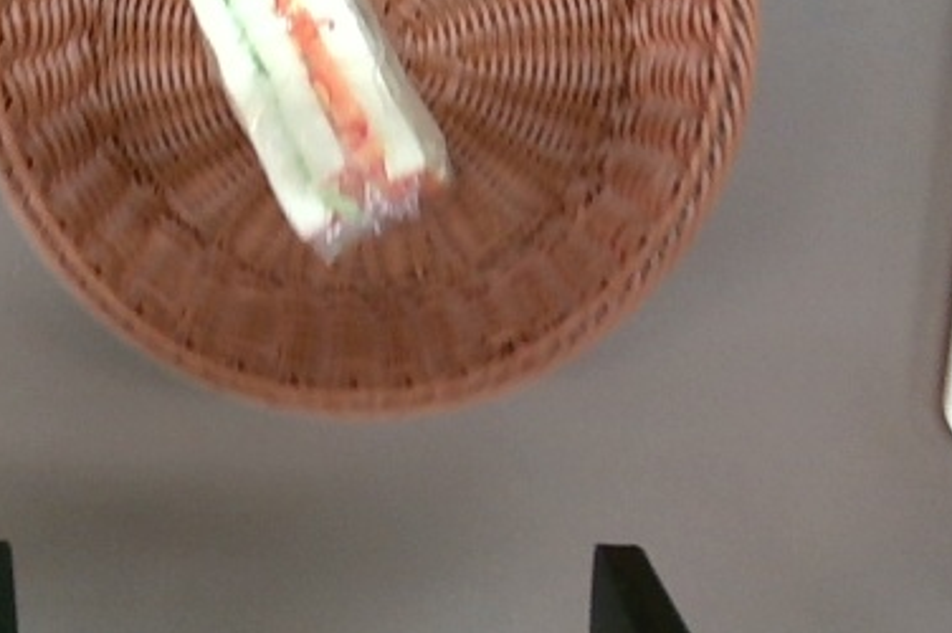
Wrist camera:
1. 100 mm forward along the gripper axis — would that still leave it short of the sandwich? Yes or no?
Yes
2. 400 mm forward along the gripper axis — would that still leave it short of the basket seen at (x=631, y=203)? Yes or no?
No
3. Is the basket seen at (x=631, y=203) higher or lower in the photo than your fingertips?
Higher
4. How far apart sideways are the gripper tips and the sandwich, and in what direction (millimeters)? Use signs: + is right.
-14
